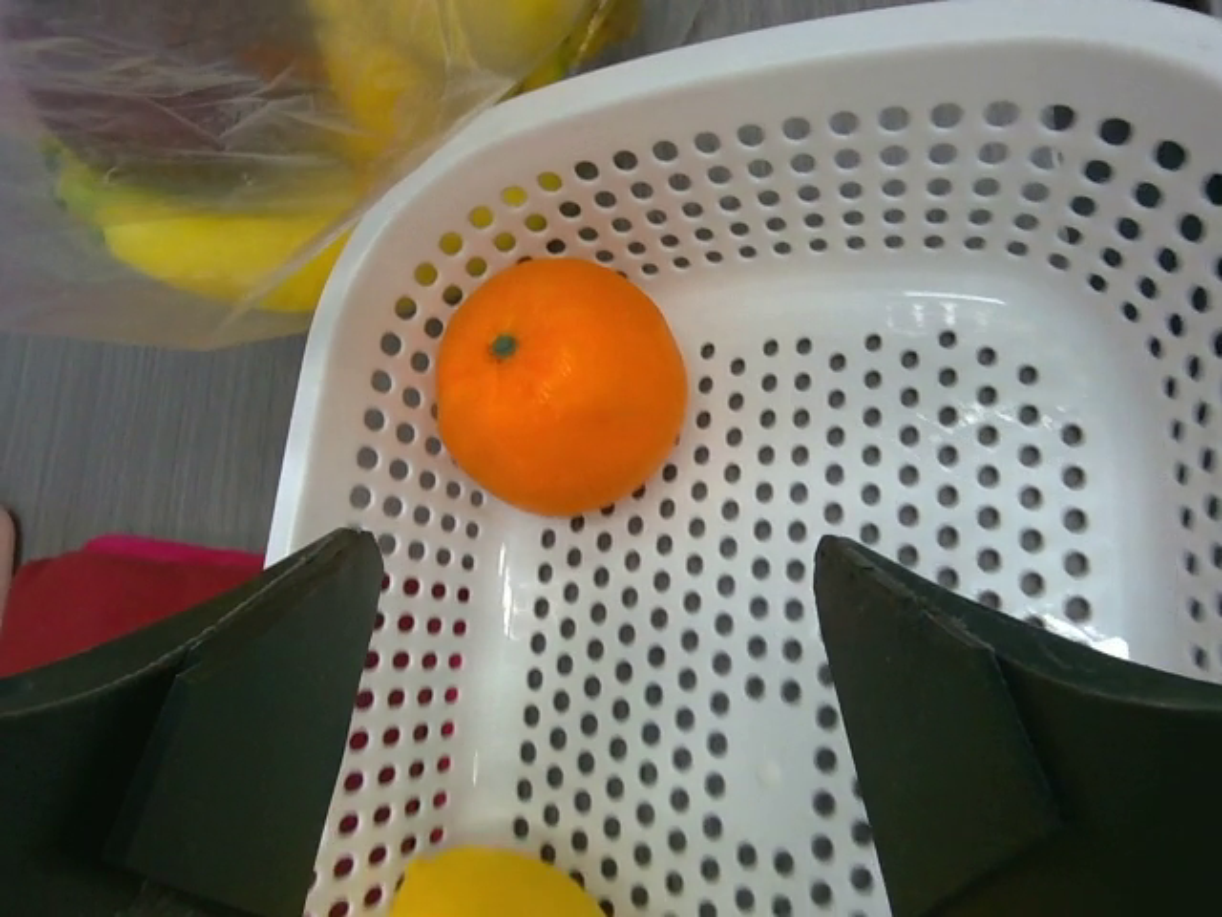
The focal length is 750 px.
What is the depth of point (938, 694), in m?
0.096
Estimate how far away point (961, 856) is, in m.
0.090
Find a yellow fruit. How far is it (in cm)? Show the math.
Pixel: (464, 879)
Edges: (405, 881), (573, 881)
Size in pixels = 573 - 405 = 168 px
Physical size ≈ 4.7 cm
Distance from the camera = focal length · physical size / size in pixels = 750 · 4.7 / 168 = 21.0 cm
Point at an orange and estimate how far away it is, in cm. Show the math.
Pixel: (562, 381)
Edges: (562, 260), (562, 514)
Size in pixels = 514 - 260 = 254 px
Physical size ≈ 7.1 cm
Distance from the camera = focal length · physical size / size in pixels = 750 · 7.1 / 254 = 21.0 cm
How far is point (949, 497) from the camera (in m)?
0.216
